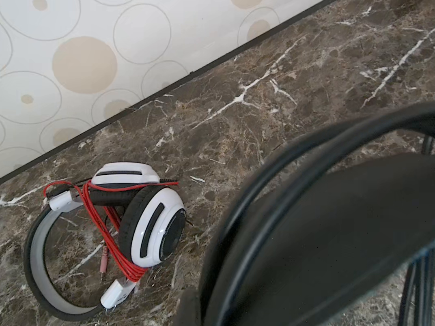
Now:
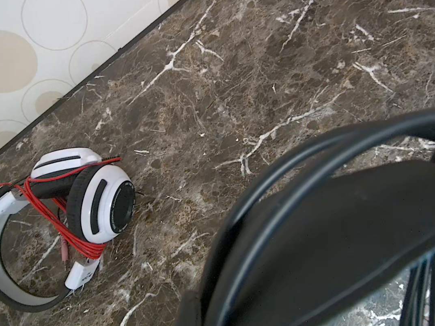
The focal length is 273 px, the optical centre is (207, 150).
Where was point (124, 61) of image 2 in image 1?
[195, 85]
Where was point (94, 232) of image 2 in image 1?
[142, 255]
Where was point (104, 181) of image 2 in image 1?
[162, 205]
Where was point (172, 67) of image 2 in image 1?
[242, 100]
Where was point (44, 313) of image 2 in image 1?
[72, 322]
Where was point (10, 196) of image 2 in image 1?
[68, 195]
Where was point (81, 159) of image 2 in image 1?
[142, 176]
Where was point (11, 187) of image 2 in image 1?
[70, 187]
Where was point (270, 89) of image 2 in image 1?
hidden
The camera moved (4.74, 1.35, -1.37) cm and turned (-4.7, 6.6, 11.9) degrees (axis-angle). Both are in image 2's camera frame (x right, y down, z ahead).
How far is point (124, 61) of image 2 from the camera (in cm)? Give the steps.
Same point in image 1: (195, 85)
Lens distortion: small, but non-square pixels can throw off triangulation
Depth ≈ 52.4 cm
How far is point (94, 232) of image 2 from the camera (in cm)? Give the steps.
Same point in image 1: (142, 255)
Lens distortion: small, but non-square pixels can throw off triangulation
Depth ≈ 33.6 cm
